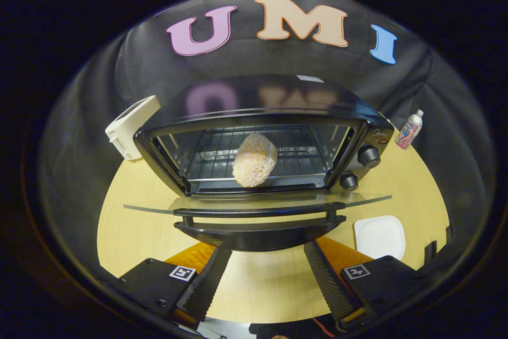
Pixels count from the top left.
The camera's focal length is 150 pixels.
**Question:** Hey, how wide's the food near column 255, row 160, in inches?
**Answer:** 2.2 inches.

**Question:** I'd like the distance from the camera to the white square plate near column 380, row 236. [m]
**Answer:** 0.227 metres.

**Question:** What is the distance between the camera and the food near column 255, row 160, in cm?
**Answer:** 19.8 centimetres.

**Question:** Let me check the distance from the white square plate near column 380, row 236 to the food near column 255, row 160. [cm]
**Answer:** 28.9 centimetres.

